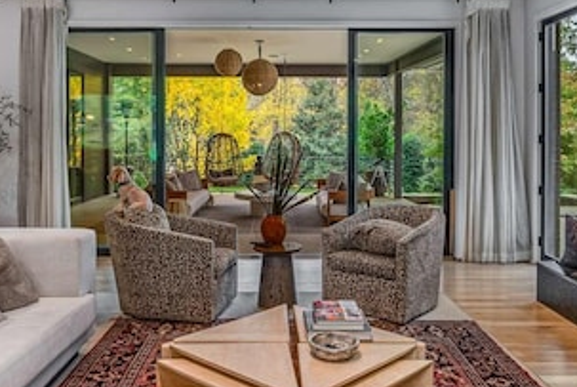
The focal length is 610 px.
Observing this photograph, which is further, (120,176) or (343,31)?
(343,31)

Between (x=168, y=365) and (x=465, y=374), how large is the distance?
66.0 inches

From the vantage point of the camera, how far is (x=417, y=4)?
246 inches

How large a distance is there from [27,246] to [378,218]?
8.28 ft

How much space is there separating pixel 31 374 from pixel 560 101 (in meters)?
5.14

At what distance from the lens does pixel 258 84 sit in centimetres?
728

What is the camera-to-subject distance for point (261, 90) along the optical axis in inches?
288

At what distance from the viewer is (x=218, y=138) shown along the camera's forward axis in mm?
7979

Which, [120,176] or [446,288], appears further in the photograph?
[446,288]

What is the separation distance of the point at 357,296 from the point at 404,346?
5.07ft

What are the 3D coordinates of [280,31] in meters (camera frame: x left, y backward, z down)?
(0.09, -6.65, -1.80)

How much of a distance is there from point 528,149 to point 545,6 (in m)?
1.41

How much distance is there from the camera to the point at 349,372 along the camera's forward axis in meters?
2.55

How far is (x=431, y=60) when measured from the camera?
21.4 ft

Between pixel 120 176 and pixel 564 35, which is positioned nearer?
pixel 120 176

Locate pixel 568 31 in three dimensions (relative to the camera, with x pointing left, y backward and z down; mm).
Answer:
(-2602, -5690, -1517)

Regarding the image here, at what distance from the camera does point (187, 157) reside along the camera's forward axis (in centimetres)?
729

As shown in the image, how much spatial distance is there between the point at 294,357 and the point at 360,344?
34cm

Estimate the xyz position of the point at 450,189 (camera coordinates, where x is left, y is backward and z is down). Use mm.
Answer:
(-1706, -6569, -56)

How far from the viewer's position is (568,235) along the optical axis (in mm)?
4718

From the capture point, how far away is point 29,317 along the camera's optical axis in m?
3.20

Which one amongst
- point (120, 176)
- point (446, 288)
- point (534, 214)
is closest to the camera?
point (120, 176)

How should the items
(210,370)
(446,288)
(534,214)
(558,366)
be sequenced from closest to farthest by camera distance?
(210,370) → (558,366) → (446,288) → (534,214)
